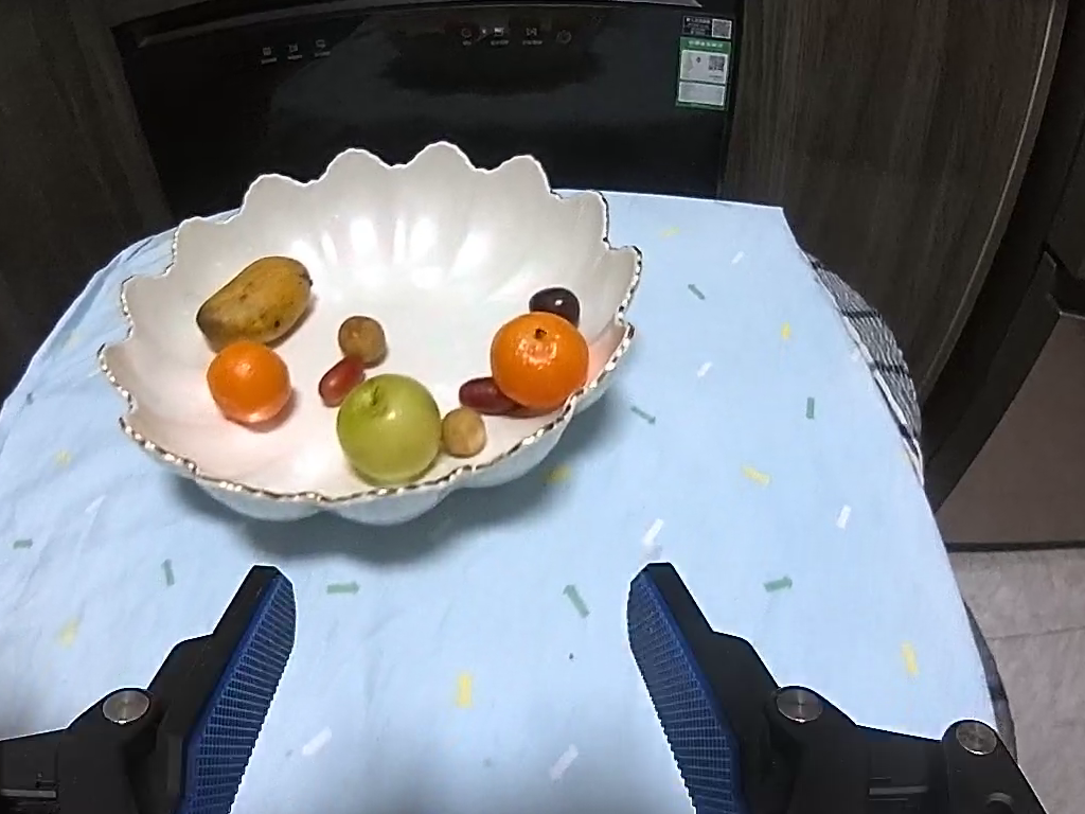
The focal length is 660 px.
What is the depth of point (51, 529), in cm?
30.7
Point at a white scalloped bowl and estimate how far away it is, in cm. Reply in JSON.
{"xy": [441, 249], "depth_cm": 41.8}
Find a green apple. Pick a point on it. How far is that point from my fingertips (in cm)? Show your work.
Where the fingertips would meet: at (463, 582), depth ≈ 12.9 cm
Green apple: at (388, 422), depth ≈ 28.4 cm
Forward = object depth - fingertip depth = 28.4 - 12.9 = 15.5 cm
Right of the fingertips ≈ -3.1 cm
Down from the fingertips ≈ -2.7 cm
Distance = √(forward² + right² + down²) = √(15.5² + (-3.1)² + (-2.7)²) = 16.0 cm
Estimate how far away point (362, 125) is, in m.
0.58
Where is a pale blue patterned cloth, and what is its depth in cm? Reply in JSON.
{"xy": [452, 690], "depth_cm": 24.2}
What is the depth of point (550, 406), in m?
0.30
